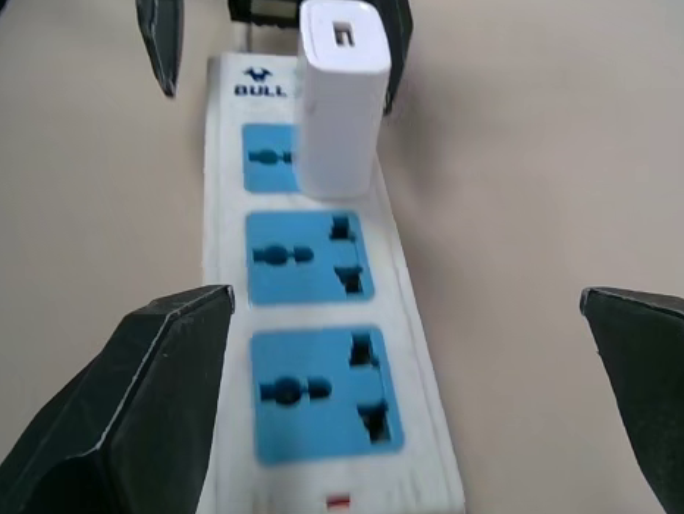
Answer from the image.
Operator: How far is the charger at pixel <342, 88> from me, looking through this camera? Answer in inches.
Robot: 6.3 inches.
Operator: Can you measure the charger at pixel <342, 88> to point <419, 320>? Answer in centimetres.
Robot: 7.0 centimetres.
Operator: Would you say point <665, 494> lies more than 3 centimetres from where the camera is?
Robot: Yes.
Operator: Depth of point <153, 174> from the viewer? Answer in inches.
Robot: 9.1 inches.
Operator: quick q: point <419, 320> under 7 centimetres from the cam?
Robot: No.
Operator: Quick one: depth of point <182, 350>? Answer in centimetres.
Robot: 7.7 centimetres.
